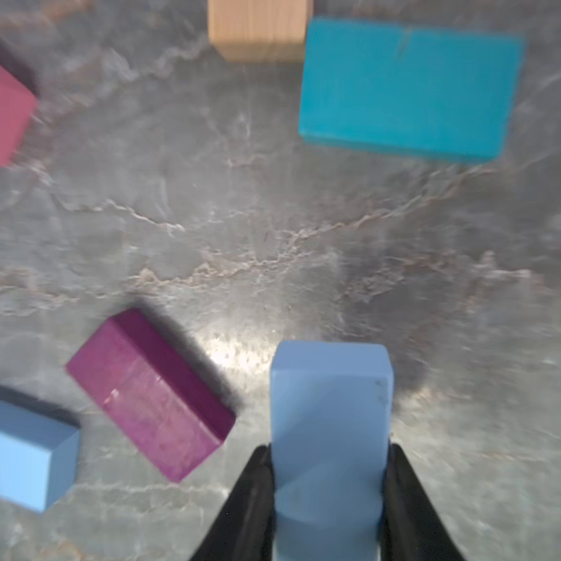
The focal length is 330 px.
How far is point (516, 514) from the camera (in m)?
0.129
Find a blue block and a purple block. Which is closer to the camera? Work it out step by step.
Blue block: at (330, 397), depth: about 7.6 cm
Purple block: at (150, 394), depth: about 11.8 cm
Compare the depths: 7.6 < 11.8
Closer: blue block
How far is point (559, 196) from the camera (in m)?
0.108
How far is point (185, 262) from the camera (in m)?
0.123
